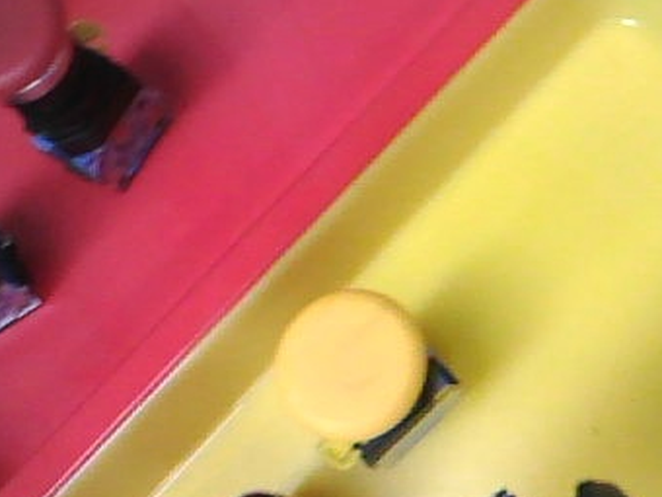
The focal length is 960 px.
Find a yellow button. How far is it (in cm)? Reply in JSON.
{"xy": [353, 353], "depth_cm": 23.8}
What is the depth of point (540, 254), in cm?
31.2
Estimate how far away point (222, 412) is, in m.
0.312
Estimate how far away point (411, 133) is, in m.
0.304
